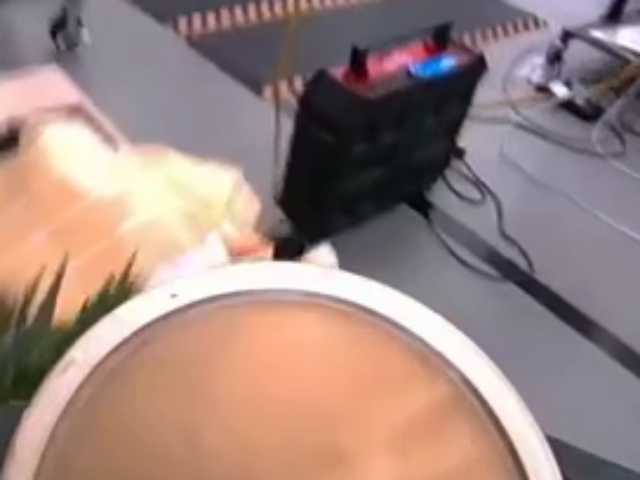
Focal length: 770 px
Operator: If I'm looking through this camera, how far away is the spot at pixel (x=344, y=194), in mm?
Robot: I'd estimate 1871 mm.
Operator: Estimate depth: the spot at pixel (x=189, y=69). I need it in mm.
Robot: It's roughly 2510 mm from the lens.
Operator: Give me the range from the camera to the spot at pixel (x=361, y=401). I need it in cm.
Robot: 8 cm.
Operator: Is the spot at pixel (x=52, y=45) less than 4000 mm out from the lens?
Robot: Yes
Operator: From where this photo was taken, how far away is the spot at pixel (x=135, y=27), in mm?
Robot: Close to 2691 mm.
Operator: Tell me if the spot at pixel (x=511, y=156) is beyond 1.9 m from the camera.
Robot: Yes
